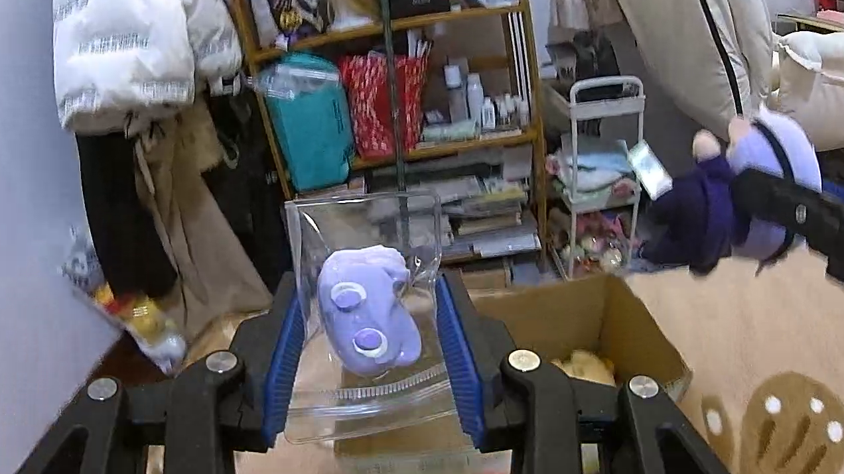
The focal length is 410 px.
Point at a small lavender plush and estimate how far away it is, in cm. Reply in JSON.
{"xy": [368, 321], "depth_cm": 10.8}
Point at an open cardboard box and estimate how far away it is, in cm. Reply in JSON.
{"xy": [637, 331], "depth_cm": 26.6}
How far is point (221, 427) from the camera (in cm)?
6.0
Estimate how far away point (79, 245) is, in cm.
86.6
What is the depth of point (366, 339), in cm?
10.8
